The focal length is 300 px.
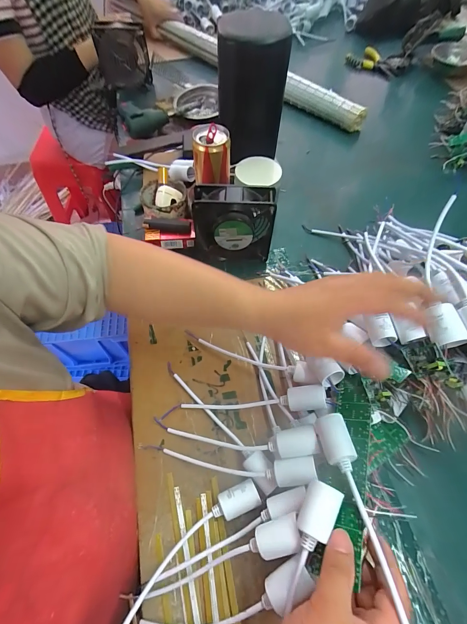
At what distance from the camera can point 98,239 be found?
333mm

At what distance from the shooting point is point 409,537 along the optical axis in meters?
0.314

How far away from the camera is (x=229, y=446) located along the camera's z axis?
0.335 m

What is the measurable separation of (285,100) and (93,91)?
59.1 cm

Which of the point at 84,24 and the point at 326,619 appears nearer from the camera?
the point at 326,619

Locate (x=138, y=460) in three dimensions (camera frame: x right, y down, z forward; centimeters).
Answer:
(-11.9, 18.6, 34.8)

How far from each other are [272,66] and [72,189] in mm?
970

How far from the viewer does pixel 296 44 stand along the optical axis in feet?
3.039

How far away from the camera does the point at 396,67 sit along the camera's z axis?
844 millimetres

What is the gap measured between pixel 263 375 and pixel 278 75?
0.515 meters

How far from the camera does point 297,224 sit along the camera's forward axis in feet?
1.855

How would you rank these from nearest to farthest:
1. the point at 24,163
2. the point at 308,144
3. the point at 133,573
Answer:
1. the point at 133,573
2. the point at 308,144
3. the point at 24,163

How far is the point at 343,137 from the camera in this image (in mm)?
718

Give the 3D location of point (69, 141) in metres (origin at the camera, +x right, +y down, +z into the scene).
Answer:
(-0.553, -0.561, 1.022)

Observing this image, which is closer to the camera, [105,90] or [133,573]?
[133,573]

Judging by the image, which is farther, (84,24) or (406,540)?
(84,24)

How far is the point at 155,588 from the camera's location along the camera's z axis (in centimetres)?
27.7

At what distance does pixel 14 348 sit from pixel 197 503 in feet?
0.828

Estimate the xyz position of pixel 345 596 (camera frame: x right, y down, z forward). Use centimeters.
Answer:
(8.1, 20.9, 20.2)

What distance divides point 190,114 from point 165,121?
7.0 centimetres

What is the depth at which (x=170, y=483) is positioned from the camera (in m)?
0.333

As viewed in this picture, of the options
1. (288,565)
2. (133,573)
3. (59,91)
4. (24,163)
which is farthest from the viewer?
(24,163)

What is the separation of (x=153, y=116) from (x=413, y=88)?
70.0 cm
